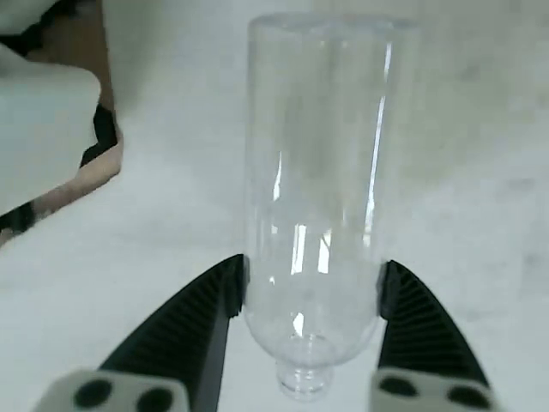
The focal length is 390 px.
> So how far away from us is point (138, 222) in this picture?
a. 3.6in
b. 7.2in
b
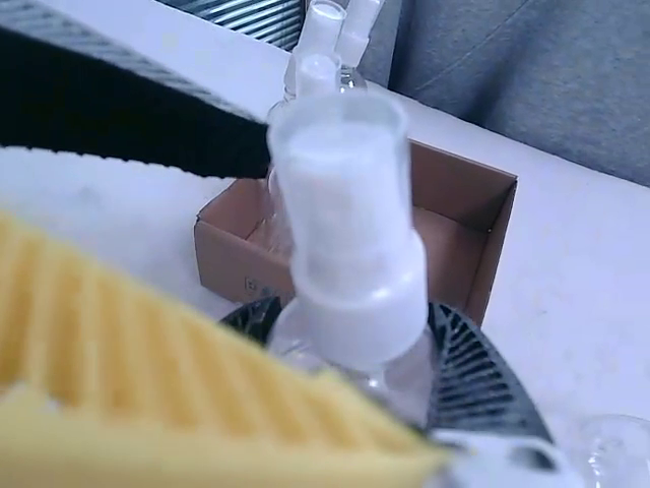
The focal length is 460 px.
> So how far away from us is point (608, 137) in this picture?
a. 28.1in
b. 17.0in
b
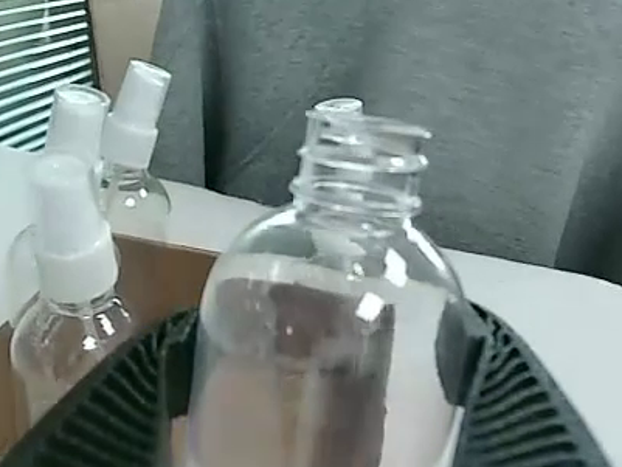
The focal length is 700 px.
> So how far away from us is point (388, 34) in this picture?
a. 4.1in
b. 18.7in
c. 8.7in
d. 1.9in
b
